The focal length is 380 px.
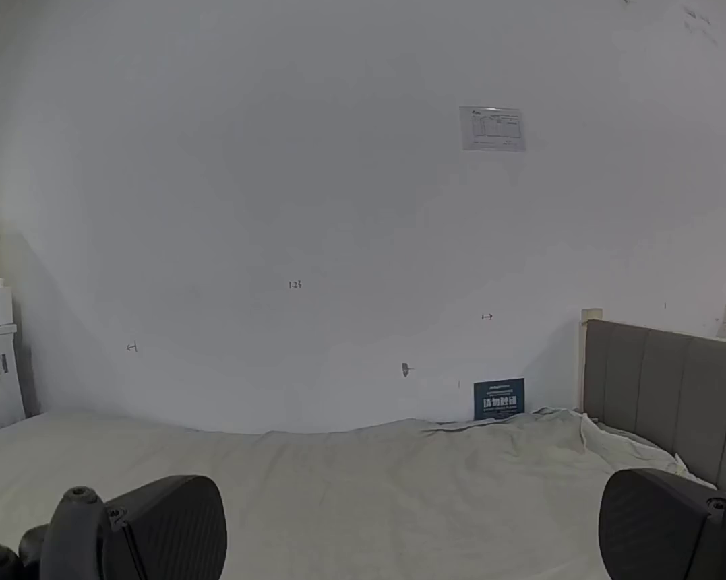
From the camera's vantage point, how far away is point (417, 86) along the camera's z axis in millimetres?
1175

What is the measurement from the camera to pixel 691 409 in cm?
54.5

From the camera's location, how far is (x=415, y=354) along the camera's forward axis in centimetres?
118.5

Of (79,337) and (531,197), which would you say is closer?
(531,197)

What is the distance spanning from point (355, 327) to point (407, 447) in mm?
407

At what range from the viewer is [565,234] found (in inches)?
45.48

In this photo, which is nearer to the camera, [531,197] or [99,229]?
[531,197]

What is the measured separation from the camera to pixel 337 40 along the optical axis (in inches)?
46.71

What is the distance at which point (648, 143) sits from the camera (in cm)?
112.8

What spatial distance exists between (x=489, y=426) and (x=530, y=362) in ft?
0.890

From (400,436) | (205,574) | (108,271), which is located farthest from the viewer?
(108,271)

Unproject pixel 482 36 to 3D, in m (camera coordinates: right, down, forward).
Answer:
(0.406, -0.935, 1.158)

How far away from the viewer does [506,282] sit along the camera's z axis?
3.834 ft

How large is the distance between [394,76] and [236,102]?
0.555m

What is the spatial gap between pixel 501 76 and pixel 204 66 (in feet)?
3.576

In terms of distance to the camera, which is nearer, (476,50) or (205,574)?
(205,574)

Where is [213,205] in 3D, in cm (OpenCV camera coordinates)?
(-50.7, -28.0, 121.8)

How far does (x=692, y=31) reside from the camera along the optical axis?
109.4 cm

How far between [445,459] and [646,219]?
1.118 meters

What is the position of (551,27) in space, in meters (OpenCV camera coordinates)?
(0.698, -1.039, 1.141)

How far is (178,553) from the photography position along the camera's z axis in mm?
70

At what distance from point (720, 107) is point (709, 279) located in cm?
85.4

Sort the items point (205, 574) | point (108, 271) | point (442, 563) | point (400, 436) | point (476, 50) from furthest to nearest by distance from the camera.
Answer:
point (108, 271) → point (476, 50) → point (400, 436) → point (442, 563) → point (205, 574)
